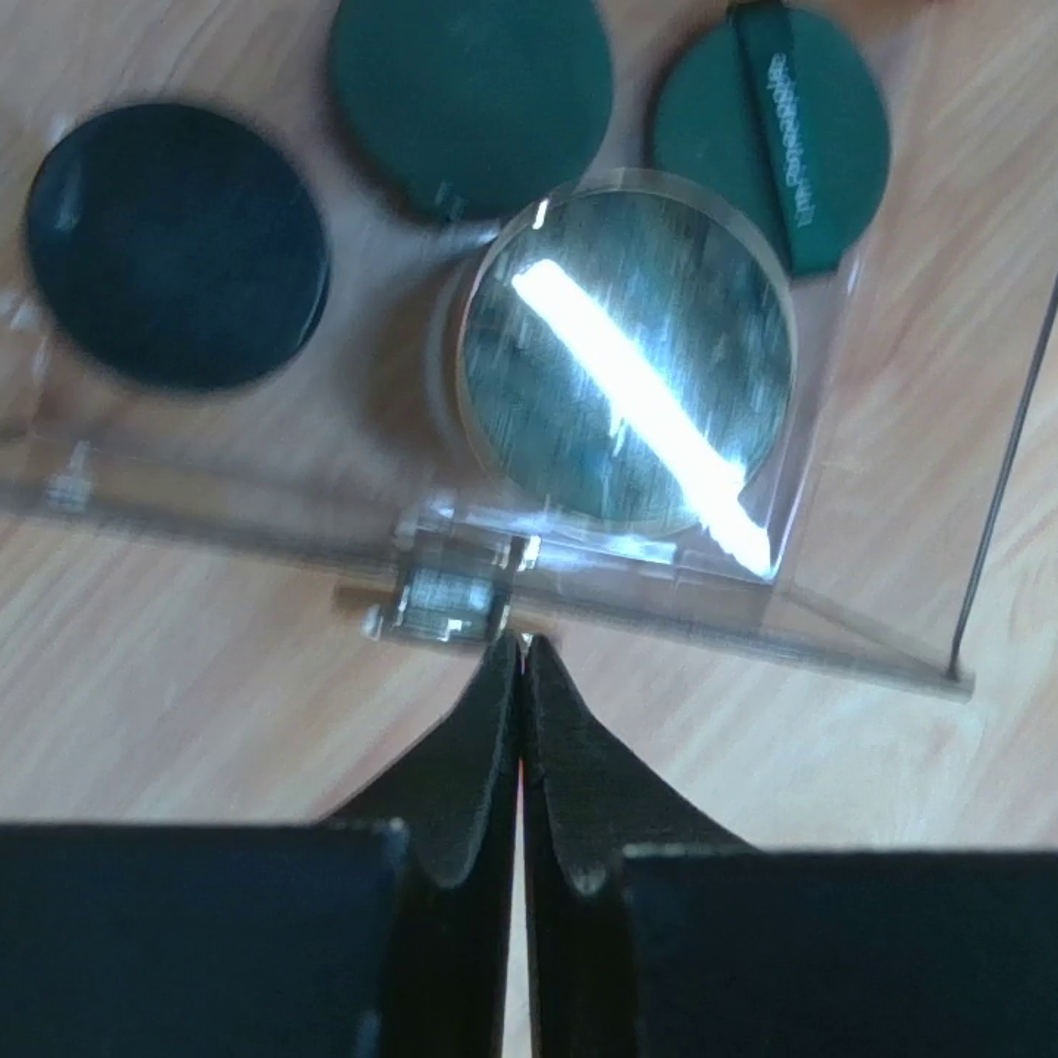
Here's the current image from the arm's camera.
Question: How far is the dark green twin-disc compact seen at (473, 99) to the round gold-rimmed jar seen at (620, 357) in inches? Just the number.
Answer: 2

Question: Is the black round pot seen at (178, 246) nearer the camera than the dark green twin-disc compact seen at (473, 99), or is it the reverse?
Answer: black round pot

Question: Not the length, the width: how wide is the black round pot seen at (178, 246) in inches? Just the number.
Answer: 2

